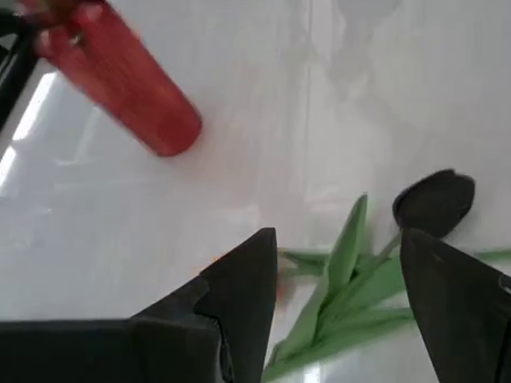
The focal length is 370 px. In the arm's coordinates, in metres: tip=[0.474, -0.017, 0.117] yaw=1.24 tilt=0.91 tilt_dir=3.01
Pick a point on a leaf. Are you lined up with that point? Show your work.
Leaf: at (336, 276)
Going straight down, the gripper lands at: (372, 316)
Error right in the picture ≈ -0.018 m
Error up in the picture ≈ 0.022 m
Picture right, in the arm's axes = (cos(yaw), sin(yaw)) = (cos(1.24), sin(1.24)) = (0.325, 0.946)
Picture up, in the arm's axes = (-sin(yaw), cos(yaw)) = (-0.946, 0.325)
Move = error right × picture right + error up × picture up = -0.018 × (0.325, 0.946) + 0.022 × (-0.946, 0.325) = (-0.027, -0.010) m
New position = tip + move = (0.474, -0.017) + (-0.027, -0.010) = (0.447, -0.027) m
Length of the move = √((-0.027)² + (-0.010)²) = 0.029 m
Lined up (within 0.02 m)? 0.029 ≥ 0.02, so no
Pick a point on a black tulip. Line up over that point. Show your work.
Black tulip: at (431, 207)
Going straight down, the gripper lands at: (372, 316)
Error right in the picture ≈ 0.038 m
Error up in the picture ≈ 0.050 m
Picture right, in the arm's axes = (cos(yaw), sin(yaw)) = (cos(1.24), sin(1.24)) = (0.325, 0.946)
Picture up, in the arm's axes = (-sin(yaw), cos(yaw)) = (-0.946, 0.325)
Move = error right × picture right + error up × picture up = 0.038 × (0.325, 0.946) + 0.050 × (-0.946, 0.325) = (-0.035, 0.052) m
New position = tip + move = (0.474, -0.017) + (-0.035, 0.052) = (0.439, 0.035) m
Length of the move = √((-0.035)² + 0.052²) = 0.063 m
Already lined up (within 0.02 m)? 0.063 ≥ 0.02, so no
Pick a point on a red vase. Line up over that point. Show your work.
Red vase: at (92, 45)
Going straight down, the gripper lands at: (372, 316)
Error right in the picture ≈ -0.139 m
Error up in the picture ≈ 0.137 m
Picture right, in the arm's axes = (cos(yaw), sin(yaw)) = (cos(1.24), sin(1.24)) = (0.325, 0.946)
Picture up, in the arm's axes = (-sin(yaw), cos(yaw)) = (-0.946, 0.325)
Move = error right × picture right + error up × picture up = -0.139 × (0.325, 0.946) + 0.137 × (-0.946, 0.325) = (-0.175, -0.087) m
New position = tip + move = (0.474, -0.017) + (-0.175, -0.087) = (0.299, -0.104) m
Length of the move = √((-0.175)² + (-0.087)²) = 0.195 m
Already lined up (within 0.02 m)? 0.195 ≥ 0.02, so no
